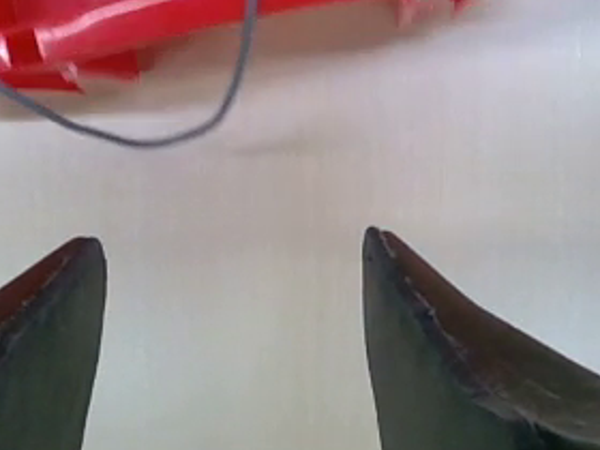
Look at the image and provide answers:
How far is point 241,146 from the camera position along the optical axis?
0.832 ft

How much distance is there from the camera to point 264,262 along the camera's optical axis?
25.7cm

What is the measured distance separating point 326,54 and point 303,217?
4.9cm

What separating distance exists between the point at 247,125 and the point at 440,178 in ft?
0.194

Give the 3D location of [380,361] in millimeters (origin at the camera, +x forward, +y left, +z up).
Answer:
(128, -12, -20)

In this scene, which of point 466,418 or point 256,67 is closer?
point 466,418

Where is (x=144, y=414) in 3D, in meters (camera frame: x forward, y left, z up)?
(0.266, 0.048, -0.058)

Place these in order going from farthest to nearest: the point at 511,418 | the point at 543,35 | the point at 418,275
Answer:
1. the point at 543,35
2. the point at 418,275
3. the point at 511,418

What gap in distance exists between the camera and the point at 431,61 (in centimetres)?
24.6

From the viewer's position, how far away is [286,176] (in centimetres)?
25.4

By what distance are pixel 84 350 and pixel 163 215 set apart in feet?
0.433

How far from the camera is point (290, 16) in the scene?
9.74 inches

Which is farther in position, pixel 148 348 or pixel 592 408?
pixel 148 348

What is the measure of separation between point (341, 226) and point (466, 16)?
0.071 metres

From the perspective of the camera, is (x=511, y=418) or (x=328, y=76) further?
(x=328, y=76)

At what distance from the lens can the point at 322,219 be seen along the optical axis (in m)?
0.255

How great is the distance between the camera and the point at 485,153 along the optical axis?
9.80 inches

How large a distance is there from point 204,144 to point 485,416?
191mm

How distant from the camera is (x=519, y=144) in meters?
0.248

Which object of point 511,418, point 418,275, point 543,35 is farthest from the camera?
point 543,35

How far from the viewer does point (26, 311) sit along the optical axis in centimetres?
10.5

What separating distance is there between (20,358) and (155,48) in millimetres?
171

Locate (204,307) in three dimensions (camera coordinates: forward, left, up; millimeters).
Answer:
(260, 29, -25)
